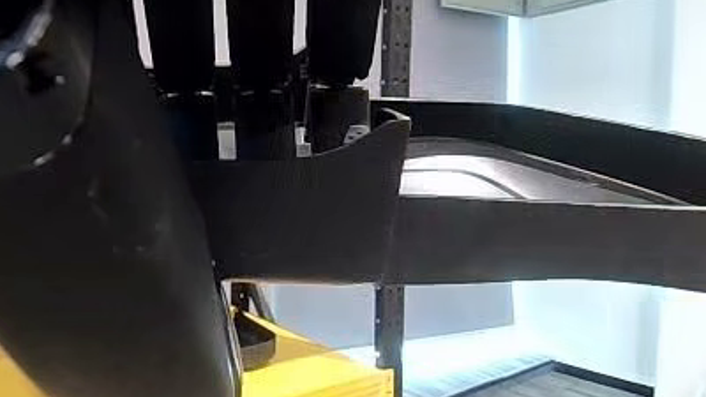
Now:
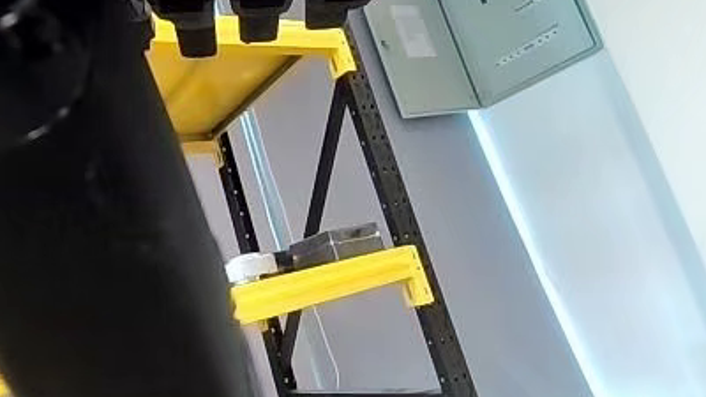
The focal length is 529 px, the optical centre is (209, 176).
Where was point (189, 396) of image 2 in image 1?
on the gripper
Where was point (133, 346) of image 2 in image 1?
on the gripper
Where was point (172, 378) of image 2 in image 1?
on the gripper
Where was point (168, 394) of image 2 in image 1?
on the gripper
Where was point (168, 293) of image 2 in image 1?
on the gripper
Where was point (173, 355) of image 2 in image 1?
on the gripper
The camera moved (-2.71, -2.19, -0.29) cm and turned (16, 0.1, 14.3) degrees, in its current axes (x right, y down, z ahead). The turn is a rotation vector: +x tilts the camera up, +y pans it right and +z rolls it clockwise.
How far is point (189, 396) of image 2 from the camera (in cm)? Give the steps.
Match in image 1: it moves with the camera, so can't triangulate
Depth by eye ~ 8.2 cm
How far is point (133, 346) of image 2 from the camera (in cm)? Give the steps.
Match in image 1: it moves with the camera, so can't triangulate
Depth by eye ~ 7.5 cm
